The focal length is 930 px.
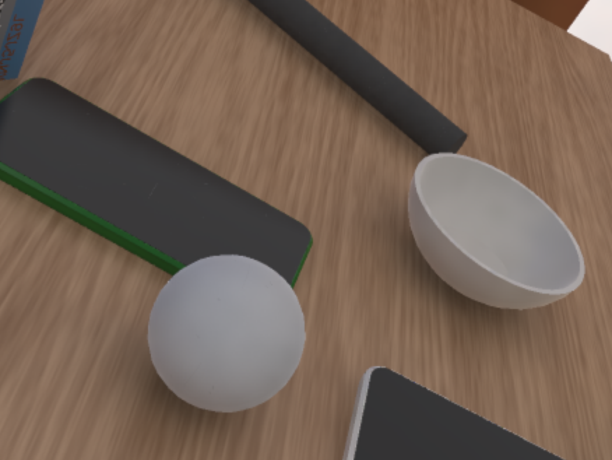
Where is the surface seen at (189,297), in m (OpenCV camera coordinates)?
(-0.040, 0.023, 0.317)

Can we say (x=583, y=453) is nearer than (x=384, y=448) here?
No

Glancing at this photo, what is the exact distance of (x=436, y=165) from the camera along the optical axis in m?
0.503

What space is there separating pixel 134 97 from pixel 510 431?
0.812 feet

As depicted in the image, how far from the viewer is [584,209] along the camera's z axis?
62.6 cm

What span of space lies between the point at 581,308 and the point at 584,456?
0.119 metres

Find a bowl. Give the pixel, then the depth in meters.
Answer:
(491,234), 0.524 meters

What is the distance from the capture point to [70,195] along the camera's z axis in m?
0.386

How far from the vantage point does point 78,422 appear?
317mm

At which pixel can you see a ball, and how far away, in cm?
(227, 333), 31.1 cm

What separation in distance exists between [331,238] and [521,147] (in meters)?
0.244

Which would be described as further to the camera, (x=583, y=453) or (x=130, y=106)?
(x=130, y=106)

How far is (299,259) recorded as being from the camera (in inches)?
16.74

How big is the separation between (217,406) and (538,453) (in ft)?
0.518

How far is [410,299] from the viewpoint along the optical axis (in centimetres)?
45.6

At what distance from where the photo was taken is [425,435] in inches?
14.85

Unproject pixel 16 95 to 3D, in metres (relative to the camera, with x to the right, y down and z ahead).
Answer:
(-0.129, -0.060, 0.418)

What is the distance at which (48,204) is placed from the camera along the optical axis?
0.385m
